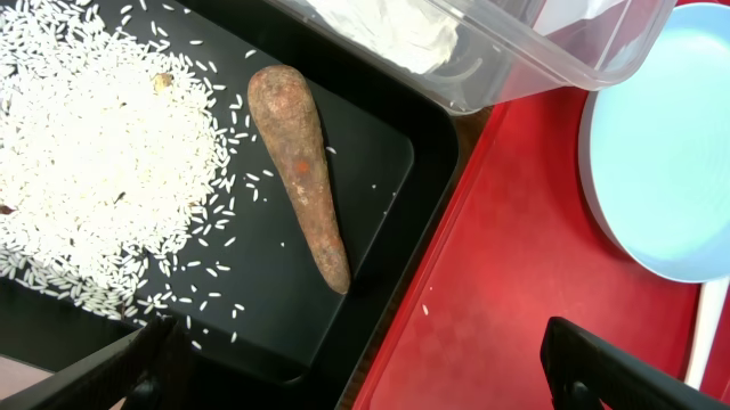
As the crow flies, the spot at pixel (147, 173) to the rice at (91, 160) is 1 inch.
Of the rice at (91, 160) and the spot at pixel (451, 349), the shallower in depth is the rice at (91, 160).
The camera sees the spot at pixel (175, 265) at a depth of 8 inches.
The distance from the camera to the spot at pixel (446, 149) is 8 inches.
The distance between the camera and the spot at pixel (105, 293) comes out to 8 inches.
